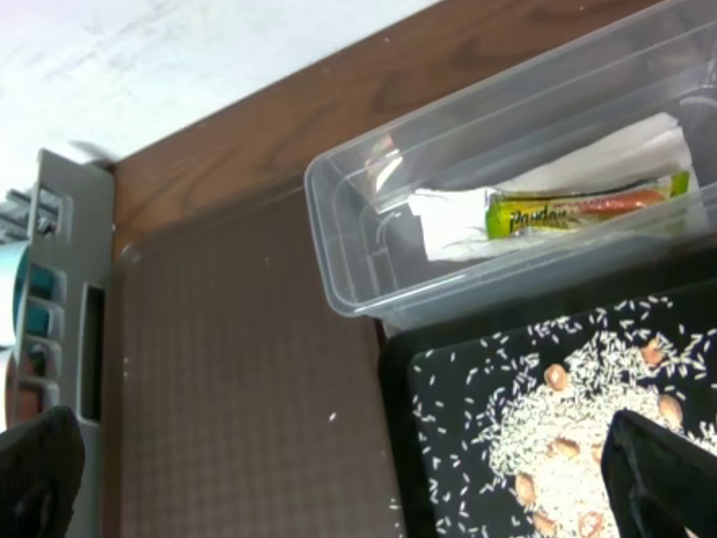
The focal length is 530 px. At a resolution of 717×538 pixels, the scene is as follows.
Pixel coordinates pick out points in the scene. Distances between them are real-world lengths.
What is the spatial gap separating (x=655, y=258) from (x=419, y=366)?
0.185m

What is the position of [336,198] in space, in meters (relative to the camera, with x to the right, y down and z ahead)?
(-0.018, -0.055, 0.408)

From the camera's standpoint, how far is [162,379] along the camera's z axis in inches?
20.39

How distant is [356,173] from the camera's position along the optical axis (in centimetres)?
41.4

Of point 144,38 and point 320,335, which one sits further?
point 144,38

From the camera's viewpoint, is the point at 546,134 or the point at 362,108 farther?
the point at 362,108

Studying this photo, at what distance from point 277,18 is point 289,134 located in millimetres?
114

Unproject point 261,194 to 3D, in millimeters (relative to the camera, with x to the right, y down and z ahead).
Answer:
(-101, -77, 543)

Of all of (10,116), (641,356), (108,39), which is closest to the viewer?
(641,356)

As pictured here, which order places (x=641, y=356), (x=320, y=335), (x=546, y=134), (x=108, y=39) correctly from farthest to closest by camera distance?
(x=108, y=39), (x=320, y=335), (x=546, y=134), (x=641, y=356)

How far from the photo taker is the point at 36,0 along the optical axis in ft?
1.496

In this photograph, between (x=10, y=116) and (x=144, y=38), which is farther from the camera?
(x=10, y=116)

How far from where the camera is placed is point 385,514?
1.296 feet

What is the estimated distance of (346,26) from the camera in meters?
0.546

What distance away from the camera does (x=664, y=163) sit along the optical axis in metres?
0.386

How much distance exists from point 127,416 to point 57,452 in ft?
1.585

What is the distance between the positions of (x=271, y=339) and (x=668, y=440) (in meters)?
0.422

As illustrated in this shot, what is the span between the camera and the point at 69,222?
56.6 centimetres

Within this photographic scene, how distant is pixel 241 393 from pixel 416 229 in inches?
8.46

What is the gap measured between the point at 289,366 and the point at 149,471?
0.569 ft

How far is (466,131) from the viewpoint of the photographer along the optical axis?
0.405m

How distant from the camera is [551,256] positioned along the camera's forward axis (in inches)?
13.62

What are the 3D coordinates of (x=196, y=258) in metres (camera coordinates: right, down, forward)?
(-0.171, -0.011, 0.550)
